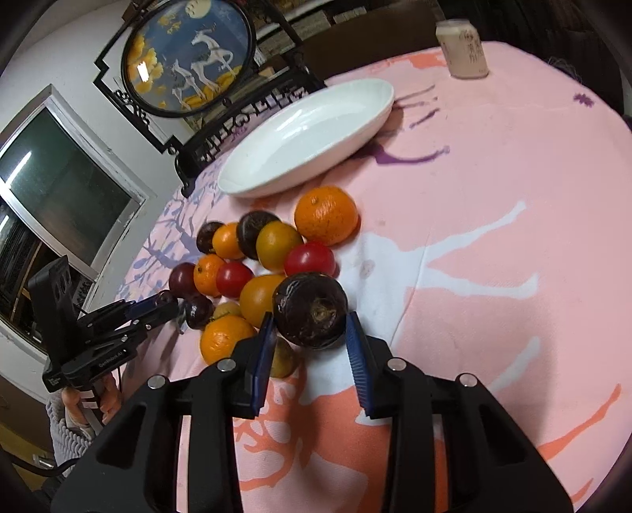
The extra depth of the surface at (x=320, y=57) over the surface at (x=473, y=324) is 29.4 inches.
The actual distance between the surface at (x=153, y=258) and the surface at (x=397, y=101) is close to 19.4 inches.
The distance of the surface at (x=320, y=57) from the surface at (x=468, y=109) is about 40.4 inches.
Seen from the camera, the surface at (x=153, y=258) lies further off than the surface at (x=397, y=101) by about 5.7 inches.
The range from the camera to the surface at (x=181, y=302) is 9.4 inches.
